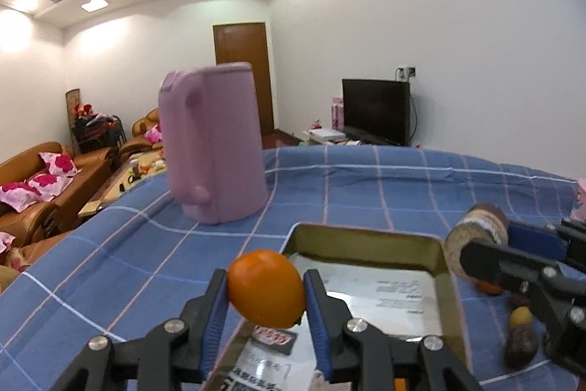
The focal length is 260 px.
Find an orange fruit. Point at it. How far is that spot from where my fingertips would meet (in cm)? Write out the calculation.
Where the fingertips would meet: pixel (265, 278), depth ≈ 13.1 cm
Orange fruit: pixel (266, 288), depth ≈ 10.5 cm
Forward = object depth − fingertip depth = 10.5 − 13.1 = -2.6 cm
Right of the fingertips ≈ 0.0 cm
Down from the fingertips ≈ -0.2 cm
Distance = √(forward² + right² + down²) = √((-2.6)² + 0.0² + (-0.2)²) = 2.6 cm
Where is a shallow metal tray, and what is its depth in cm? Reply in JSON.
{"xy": [366, 233], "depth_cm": 23.5}
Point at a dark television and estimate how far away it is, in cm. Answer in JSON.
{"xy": [377, 111], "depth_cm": 165.7}
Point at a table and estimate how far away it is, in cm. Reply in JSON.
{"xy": [358, 185], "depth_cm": 40.2}
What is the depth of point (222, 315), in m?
0.100
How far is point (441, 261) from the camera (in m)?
0.192
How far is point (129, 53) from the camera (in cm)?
314.7
